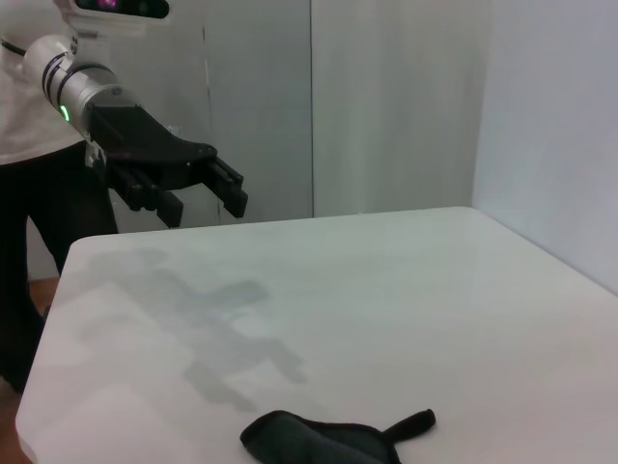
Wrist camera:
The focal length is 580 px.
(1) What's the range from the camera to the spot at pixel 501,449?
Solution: 17 inches.
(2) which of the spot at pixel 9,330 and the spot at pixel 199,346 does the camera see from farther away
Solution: The spot at pixel 9,330.
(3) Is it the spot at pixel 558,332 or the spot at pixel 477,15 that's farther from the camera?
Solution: The spot at pixel 477,15.
